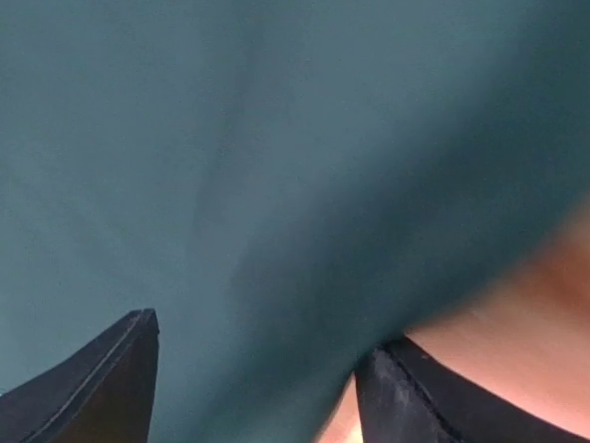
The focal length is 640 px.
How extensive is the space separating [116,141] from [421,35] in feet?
0.287

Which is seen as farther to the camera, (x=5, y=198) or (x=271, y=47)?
(x=5, y=198)

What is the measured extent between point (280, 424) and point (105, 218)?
78 mm

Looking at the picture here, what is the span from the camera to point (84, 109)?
176mm

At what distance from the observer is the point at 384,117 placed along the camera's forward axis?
0.137 meters

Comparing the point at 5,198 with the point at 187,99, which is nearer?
the point at 187,99

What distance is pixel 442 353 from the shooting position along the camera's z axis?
149 millimetres

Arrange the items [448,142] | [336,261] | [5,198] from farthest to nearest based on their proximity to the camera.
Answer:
[5,198] → [336,261] → [448,142]

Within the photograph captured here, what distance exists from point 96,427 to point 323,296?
7.5 centimetres

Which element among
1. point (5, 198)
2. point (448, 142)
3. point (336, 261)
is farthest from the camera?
point (5, 198)

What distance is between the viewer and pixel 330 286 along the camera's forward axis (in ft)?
0.510

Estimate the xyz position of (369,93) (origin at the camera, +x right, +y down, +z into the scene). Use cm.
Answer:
(1.5, -2.7, 13.7)

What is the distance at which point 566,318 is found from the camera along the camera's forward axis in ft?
0.440

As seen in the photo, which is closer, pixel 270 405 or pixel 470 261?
pixel 470 261

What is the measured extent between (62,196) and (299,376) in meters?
0.089

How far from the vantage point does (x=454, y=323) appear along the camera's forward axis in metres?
0.145

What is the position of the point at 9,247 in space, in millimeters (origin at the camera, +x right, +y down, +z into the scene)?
(-96, 9, 210)

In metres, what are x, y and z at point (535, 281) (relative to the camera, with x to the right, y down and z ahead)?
(0.049, 0.012, 0.134)

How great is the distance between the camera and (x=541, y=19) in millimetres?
119

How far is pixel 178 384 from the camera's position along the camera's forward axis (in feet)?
0.623

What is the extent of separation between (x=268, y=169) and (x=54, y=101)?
0.231 ft

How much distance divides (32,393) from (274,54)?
88mm

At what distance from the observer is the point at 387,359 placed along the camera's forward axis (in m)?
0.111
